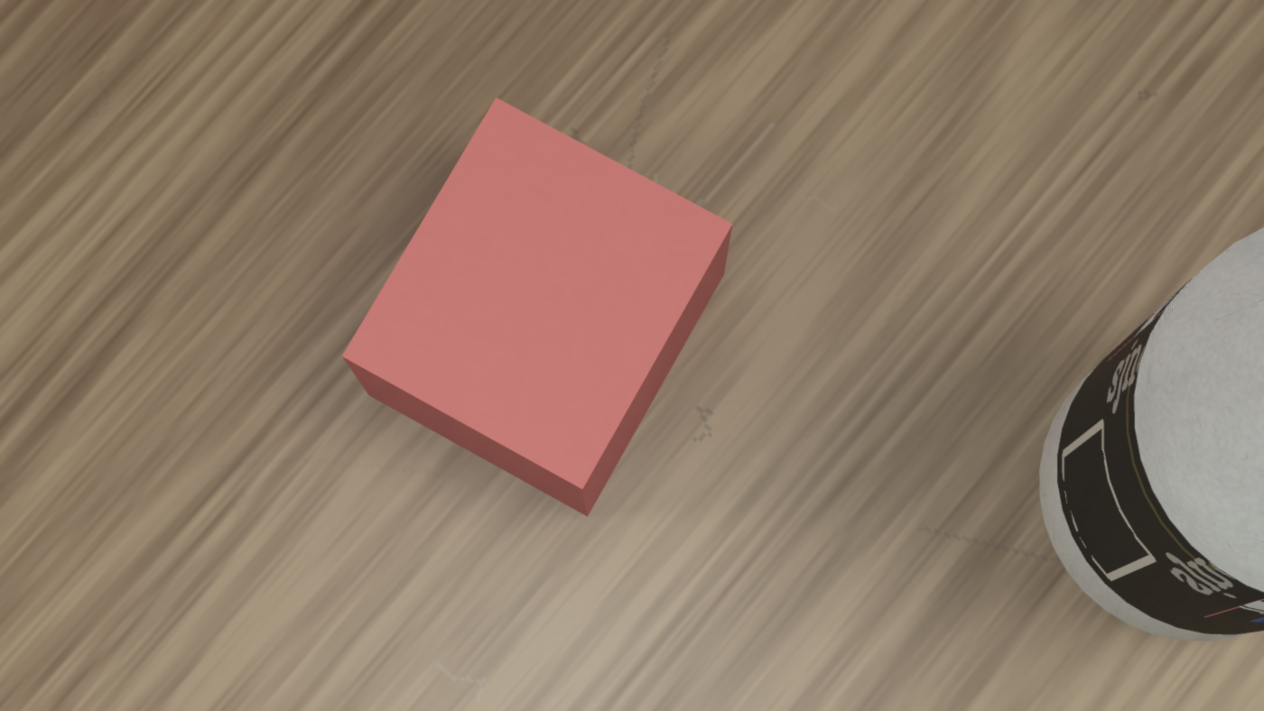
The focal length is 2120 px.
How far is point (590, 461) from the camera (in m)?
0.302
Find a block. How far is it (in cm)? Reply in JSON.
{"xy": [540, 306], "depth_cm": 30.7}
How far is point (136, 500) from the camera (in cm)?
33.3
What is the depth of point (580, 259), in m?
0.308
